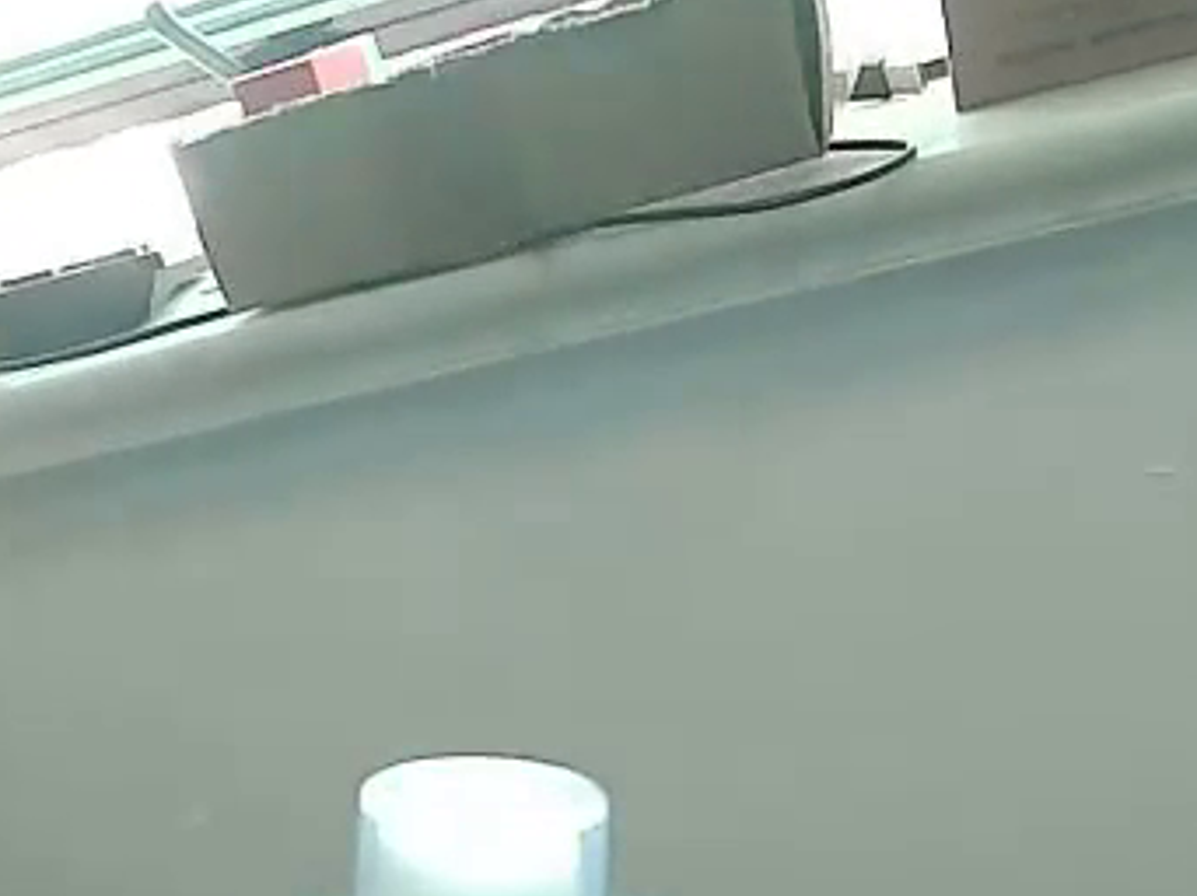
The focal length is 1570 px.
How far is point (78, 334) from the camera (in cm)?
49.2
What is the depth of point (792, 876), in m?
0.53
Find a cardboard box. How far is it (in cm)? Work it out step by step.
Pixel: (659, 92)
Edge pixels: (211, 256), (822, 30)
Apparent span = √((822 − 211)² + (256 − 30)²) = 651 px
True span ≈ 18.2 cm
Distance = focal length × true span ÷ apparent span = 1570 × 18.2 ÷ 651 = 43.9 cm
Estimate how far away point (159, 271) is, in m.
0.50
